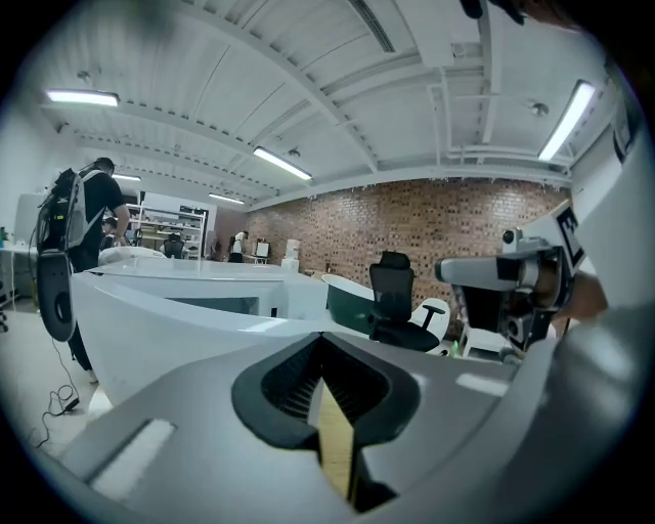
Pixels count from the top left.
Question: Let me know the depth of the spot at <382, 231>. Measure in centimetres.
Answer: 256.7cm

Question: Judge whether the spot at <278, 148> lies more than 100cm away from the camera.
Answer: yep

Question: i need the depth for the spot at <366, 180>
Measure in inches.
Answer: 108.4in

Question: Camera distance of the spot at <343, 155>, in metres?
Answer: 2.553m

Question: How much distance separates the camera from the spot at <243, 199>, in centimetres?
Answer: 466.5cm

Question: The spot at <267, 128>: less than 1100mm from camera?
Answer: nope

